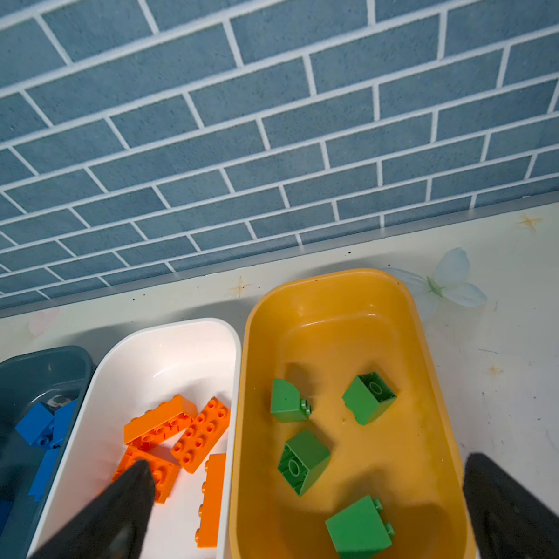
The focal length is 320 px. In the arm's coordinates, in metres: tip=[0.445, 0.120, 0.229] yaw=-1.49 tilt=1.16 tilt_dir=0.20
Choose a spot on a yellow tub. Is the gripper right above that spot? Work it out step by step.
Yellow tub: pixel (333, 300)
Spot straight below the gripper: (365, 524)
Offset right in the image ~ -0.010 m
Offset up in the image ~ 0.192 m
Image right, in the arm's axes = (cos(yaw), sin(yaw)) = (cos(-1.49), sin(-1.49)) = (0.081, -0.997)
Image up, in the arm's axes = (-sin(yaw), cos(yaw)) = (0.997, 0.081)
Move = offset right * image right + offset up * image up = -0.010 * (0.081, -0.997) + 0.192 * (0.997, 0.081) = (0.191, 0.026) m
Goal = tip + move = (0.445, 0.120) + (0.191, 0.026) = (0.636, 0.146) m
Distance to move = sqrt(0.191**2 + 0.026**2) = 0.193 m
Lined up (within 0.02 m)? 0.193 >= 0.02, so no
